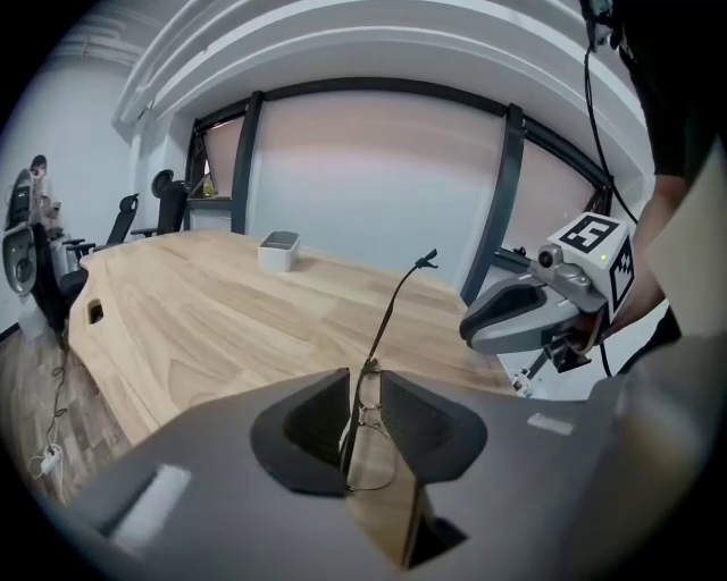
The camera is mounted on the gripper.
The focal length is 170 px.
Q1. Which has the lower depth value, point (448,144) or the small white box at (278,251)?
A1. The small white box at (278,251)

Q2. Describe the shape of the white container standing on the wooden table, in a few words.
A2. Boxy with rounded corners

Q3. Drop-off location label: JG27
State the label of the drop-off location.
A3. The drop-off location is labelled JG27.

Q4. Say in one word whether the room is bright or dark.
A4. Bright

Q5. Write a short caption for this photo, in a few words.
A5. Gripper holding eyeglasses near a table

Q6. Estimate, in the real 3D scene, the distance from point (435,355) to the small white box at (278,251).
A6. 0.414 m

Q7. Point (385,170) or point (435,355), which one's closer?
A7. Point (435,355)

